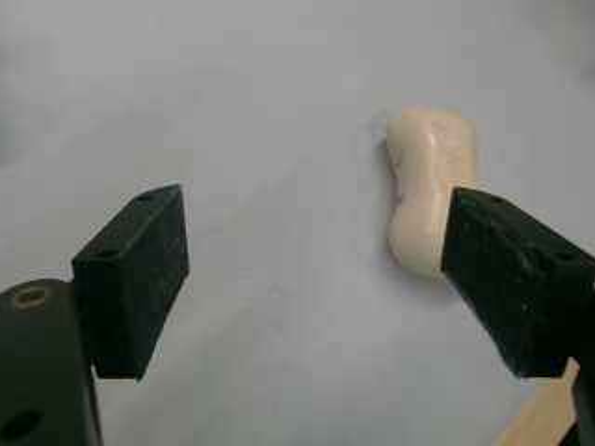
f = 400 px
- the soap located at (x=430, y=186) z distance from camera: 18.6 cm.
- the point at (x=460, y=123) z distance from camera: 20.2 cm.
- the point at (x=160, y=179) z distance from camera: 19.0 cm.
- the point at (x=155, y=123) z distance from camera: 20.2 cm.
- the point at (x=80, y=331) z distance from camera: 6.6 cm.
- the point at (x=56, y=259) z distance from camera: 16.5 cm.
